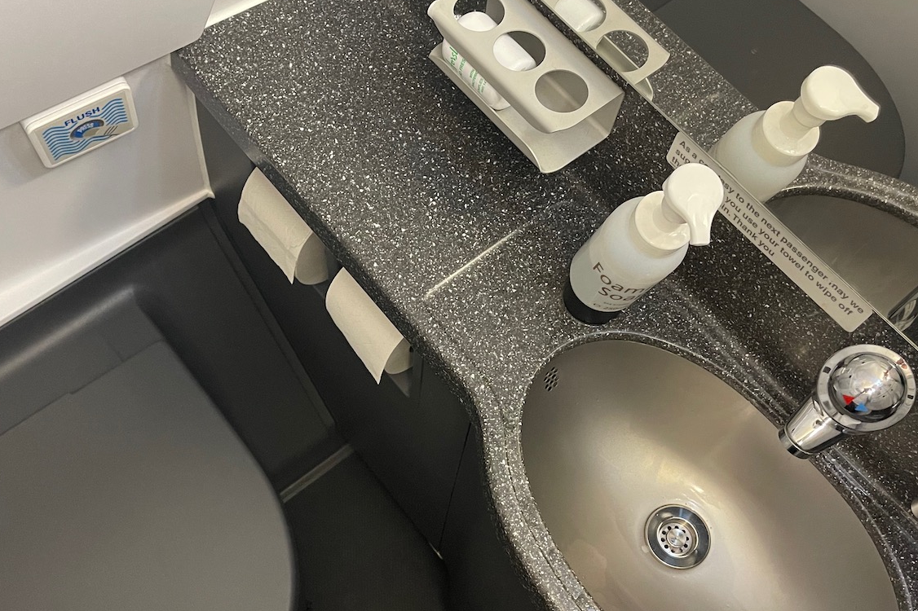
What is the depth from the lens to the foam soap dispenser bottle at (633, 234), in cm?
68.2
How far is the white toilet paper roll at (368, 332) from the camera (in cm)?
91.3
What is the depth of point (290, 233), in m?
0.991
